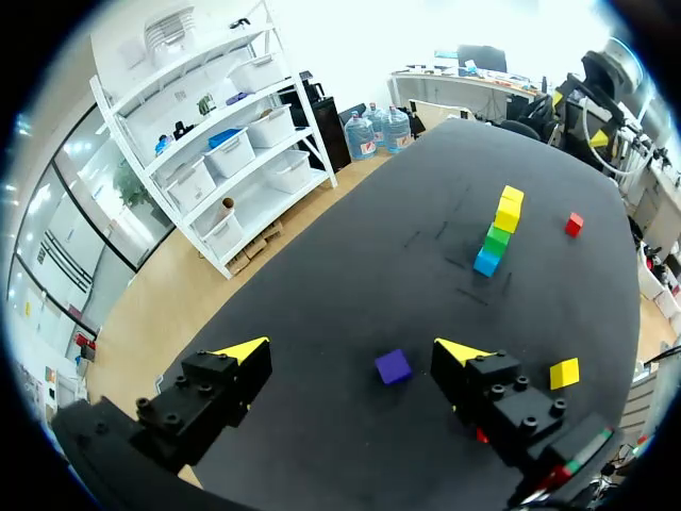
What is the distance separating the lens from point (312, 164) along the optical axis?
1.876m

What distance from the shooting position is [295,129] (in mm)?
1420

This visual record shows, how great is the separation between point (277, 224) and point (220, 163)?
658 mm

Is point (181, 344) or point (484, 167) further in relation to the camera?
point (181, 344)

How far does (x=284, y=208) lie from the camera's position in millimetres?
1580

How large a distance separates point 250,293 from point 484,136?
0.755m

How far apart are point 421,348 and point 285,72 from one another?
161.7 cm

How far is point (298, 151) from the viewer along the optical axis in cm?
156.7

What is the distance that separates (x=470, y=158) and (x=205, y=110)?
4.748 ft

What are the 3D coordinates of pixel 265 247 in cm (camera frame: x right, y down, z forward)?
(-62.7, -9.3, 157.1)

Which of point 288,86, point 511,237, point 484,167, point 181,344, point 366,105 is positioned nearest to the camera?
point 511,237

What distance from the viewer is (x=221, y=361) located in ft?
0.227

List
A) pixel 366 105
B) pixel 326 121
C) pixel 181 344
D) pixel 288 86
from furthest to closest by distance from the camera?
pixel 366 105
pixel 326 121
pixel 288 86
pixel 181 344

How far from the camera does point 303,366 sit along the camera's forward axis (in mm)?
261

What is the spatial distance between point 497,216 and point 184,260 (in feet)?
7.905

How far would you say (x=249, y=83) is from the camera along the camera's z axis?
92.7 centimetres

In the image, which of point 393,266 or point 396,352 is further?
point 393,266

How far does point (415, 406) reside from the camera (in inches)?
7.98

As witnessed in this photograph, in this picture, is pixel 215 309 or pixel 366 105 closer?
pixel 215 309

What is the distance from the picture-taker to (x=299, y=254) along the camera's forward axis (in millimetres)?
382

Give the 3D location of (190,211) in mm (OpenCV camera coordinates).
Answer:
(-959, -294, 1076)

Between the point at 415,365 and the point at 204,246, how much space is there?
4.727ft

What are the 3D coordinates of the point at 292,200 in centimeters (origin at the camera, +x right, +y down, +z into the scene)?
(-43.8, -44.6, 160.3)
